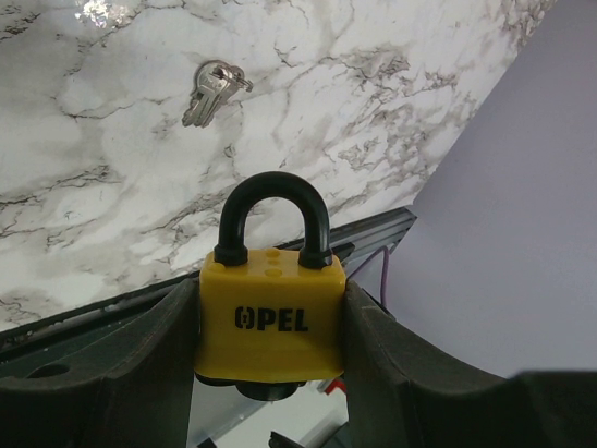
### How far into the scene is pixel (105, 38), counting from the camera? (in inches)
7.1 in.

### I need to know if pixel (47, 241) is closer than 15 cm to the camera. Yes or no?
No.

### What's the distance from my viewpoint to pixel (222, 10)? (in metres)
0.213 m.

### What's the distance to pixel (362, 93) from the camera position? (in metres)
0.365 m.

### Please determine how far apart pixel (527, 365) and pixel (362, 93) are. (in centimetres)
58.2 cm.

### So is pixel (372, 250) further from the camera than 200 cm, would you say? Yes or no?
No.

